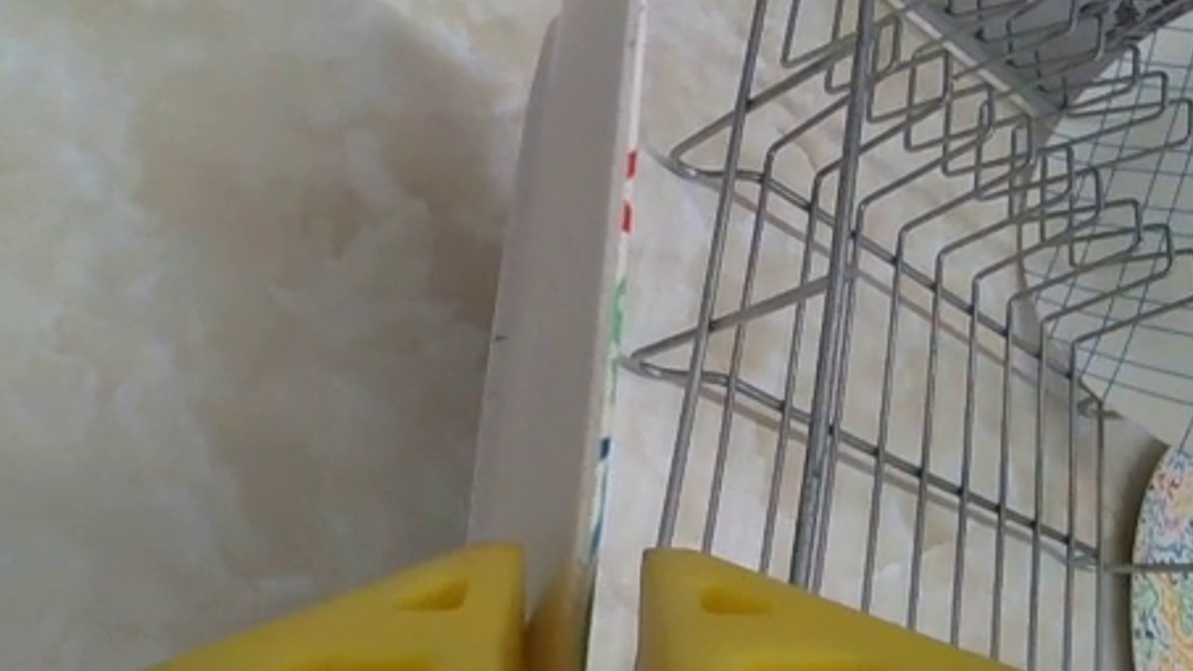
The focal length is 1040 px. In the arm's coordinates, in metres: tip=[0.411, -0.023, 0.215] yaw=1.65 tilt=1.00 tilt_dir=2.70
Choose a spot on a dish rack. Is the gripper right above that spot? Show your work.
Dish rack: pixel (886, 238)
Where the gripper would land: (71, 599)
Error right in the image ≈ 0.311 m
Error up in the image ≈ 0.154 m
Image right, in the arm's axes = (cos(yaw), sin(yaw)) = (cos(1.65), sin(1.65)) = (-0.079, 0.997)
Image up, in the arm's axes = (-sin(yaw), cos(yaw)) = (-0.997, -0.079)
Move = error right × image right + error up × image up = 0.311 × (-0.079, 0.997) + 0.154 × (-0.997, -0.079) = (-0.178, 0.298) m
Goal = tip + move = (0.411, -0.023) + (-0.178, 0.298) = (0.233, 0.275) m
Length of the move = √((-0.178)² + 0.298²) = 0.347 m
Lined up (within 0.02 m)? 0.347 ≥ 0.02, so no
